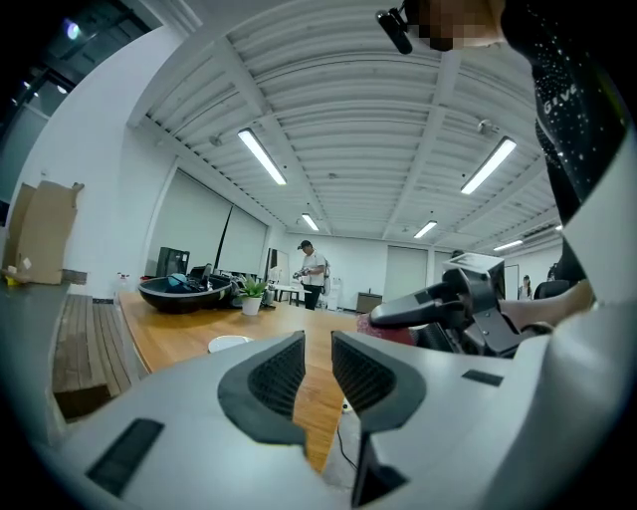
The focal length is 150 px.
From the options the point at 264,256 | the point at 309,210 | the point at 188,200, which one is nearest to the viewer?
the point at 188,200

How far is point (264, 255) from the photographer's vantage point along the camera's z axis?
16.557 ft

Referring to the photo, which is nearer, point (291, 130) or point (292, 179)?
point (291, 130)

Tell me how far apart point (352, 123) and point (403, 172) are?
1.26 meters

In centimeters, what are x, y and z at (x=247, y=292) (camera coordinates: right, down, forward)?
(-35.5, 18.0, 70.9)

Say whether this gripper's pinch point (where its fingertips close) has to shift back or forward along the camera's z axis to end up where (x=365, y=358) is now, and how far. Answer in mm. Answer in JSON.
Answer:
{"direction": "back", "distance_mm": 41}

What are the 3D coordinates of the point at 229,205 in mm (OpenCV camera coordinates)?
(-2379, -1383, 3610)

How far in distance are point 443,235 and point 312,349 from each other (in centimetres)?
540.1

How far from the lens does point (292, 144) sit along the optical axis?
2052 millimetres

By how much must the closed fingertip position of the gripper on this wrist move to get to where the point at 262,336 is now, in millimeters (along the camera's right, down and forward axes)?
(-218, 249, 405)

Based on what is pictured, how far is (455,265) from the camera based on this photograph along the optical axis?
5.89 inches

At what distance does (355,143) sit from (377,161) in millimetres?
503

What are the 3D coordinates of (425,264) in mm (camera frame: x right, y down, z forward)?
(3683, 262, 4494)

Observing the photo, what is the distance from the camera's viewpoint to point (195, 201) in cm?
264.6

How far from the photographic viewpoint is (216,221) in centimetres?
328.9

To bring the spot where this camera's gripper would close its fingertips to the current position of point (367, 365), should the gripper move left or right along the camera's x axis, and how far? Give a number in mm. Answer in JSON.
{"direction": "right", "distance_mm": 18}

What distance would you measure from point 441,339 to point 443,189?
347.3 cm

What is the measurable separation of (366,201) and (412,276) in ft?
9.91

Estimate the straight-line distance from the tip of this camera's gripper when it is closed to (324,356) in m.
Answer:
0.43

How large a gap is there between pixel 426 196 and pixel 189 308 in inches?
152.35

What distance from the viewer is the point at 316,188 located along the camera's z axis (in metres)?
3.17

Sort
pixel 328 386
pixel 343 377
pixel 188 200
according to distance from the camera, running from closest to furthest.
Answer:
pixel 343 377
pixel 328 386
pixel 188 200

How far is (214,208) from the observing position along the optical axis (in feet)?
10.40

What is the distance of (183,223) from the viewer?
2.47m

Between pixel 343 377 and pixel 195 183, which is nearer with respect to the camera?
pixel 343 377

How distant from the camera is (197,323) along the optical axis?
0.46 meters
